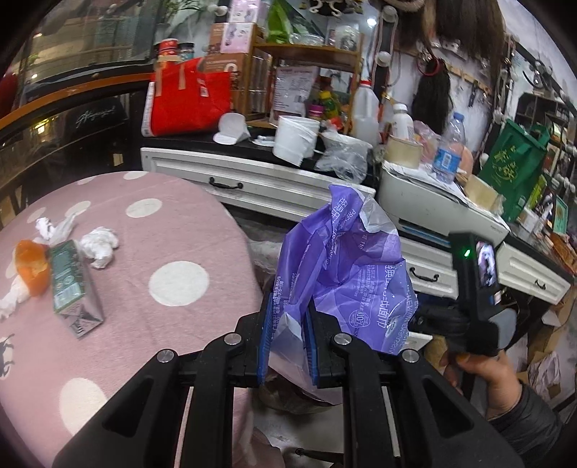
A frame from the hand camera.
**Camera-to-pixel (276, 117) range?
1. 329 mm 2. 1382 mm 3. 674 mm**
3

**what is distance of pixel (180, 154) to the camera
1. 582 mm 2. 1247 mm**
1

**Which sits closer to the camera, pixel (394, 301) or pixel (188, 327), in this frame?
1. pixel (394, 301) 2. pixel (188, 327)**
1

